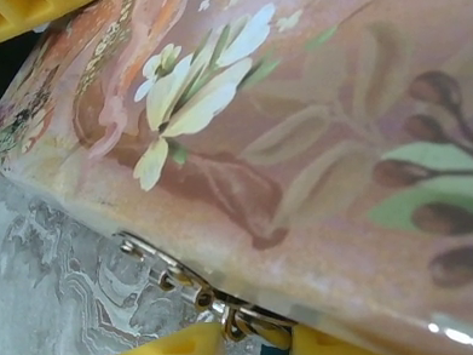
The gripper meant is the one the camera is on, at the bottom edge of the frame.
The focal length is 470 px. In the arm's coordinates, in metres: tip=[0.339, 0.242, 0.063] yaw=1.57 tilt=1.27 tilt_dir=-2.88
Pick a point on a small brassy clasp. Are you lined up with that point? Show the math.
Small brassy clasp: pixel (237, 324)
Going straight down, the gripper lands at: (253, 342)
Error right in the picture: about 0.006 m (measured parallel to the ground, though from here the point appears left of the landing spot)
Error up in the picture: about -0.002 m
Picture right, in the arm's axes = (cos(yaw), sin(yaw)) = (cos(1.57), sin(1.57)) = (0.001, 1.000)
Picture up, in the arm's axes = (-sin(yaw), cos(yaw)) = (-1.000, 0.001)
Move = error right * picture right + error up * picture up = 0.006 * (0.001, 1.000) + (-0.002) * (-1.000, 0.001) = (0.002, 0.006) m
Goal = tip + move = (0.339, 0.242) + (0.002, 0.006) = (0.341, 0.248) m
Distance to move = sqrt(0.002^2 + 0.006^2) = 0.006 m
Lined up (within 0.02 m)? 0.006 < 0.02, so yes
